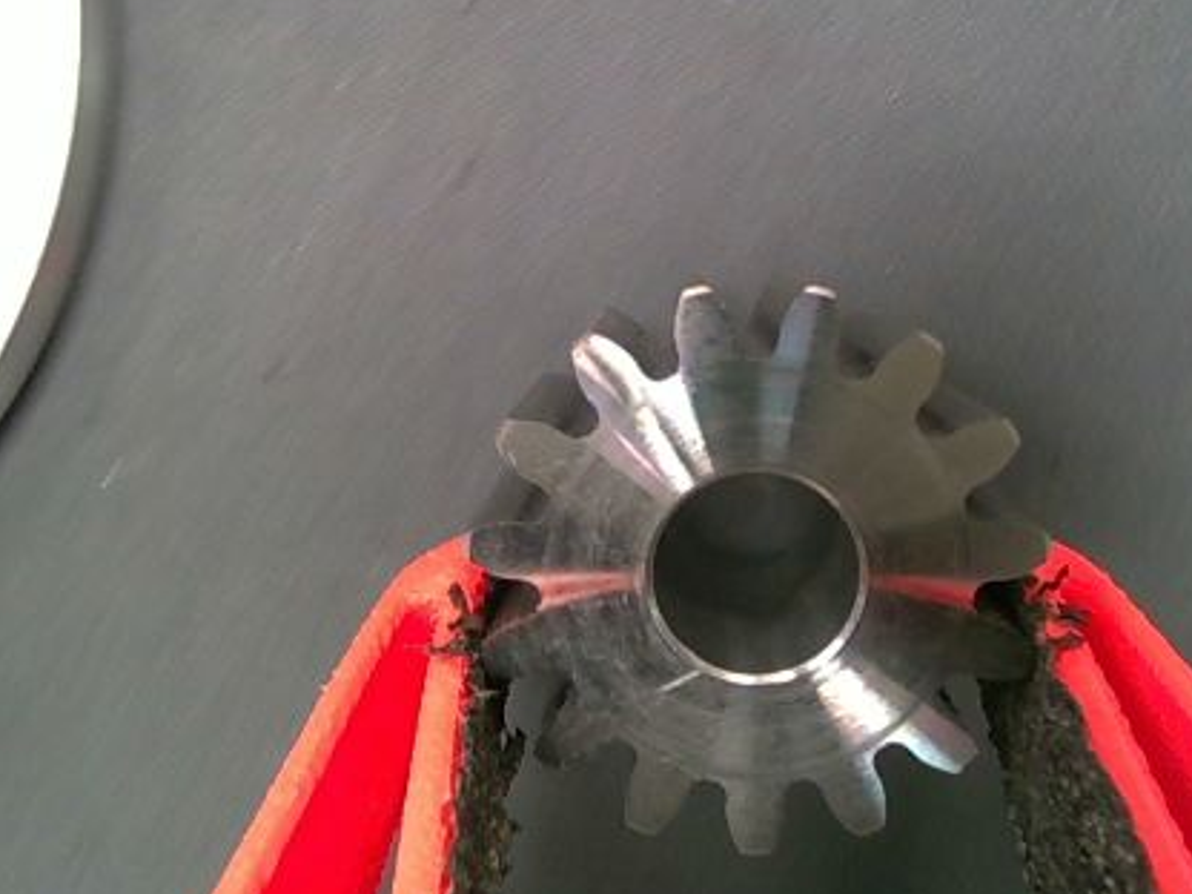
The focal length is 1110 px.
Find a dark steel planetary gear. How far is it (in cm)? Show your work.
Position in the image: (700, 623)
Opposite edges: (573, 355), (944, 770)
Size in pixels = sqrt((944 - 573)**2 + (770 - 355)**2) = 557 px
Actual size ~ 4.1 cm
Distance from the camera = focal length * actual size / size in pixels = 1110 * 4.1 / 557 = 8.2 cm
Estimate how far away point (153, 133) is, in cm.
11.3
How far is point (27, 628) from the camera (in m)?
0.116
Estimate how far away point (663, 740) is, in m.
0.078
